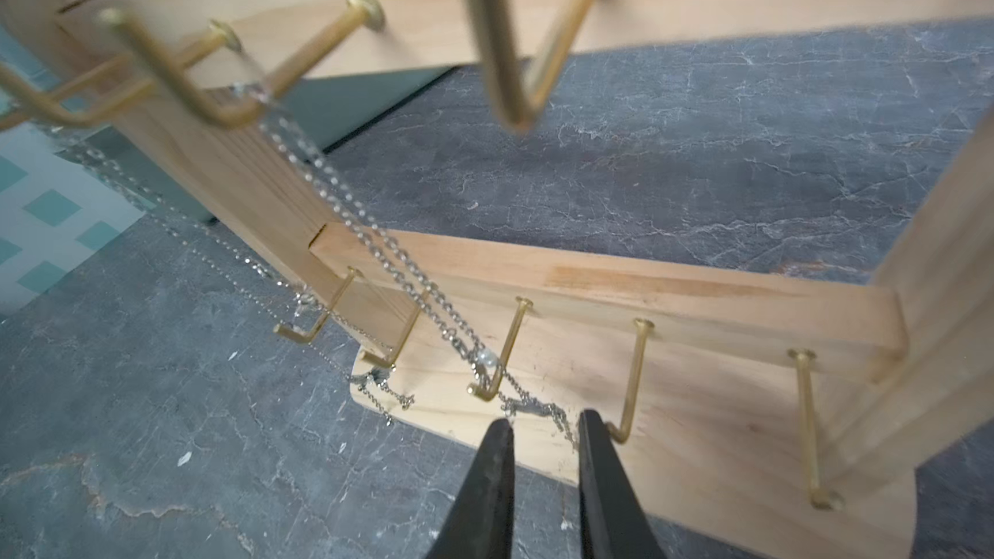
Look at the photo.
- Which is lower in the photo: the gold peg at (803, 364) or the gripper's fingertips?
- The gripper's fingertips.
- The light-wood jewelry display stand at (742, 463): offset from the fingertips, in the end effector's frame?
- 7.6 cm right, then 5.3 cm down, then 3.4 cm forward.
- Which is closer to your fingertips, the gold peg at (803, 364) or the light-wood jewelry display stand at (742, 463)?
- The gold peg.
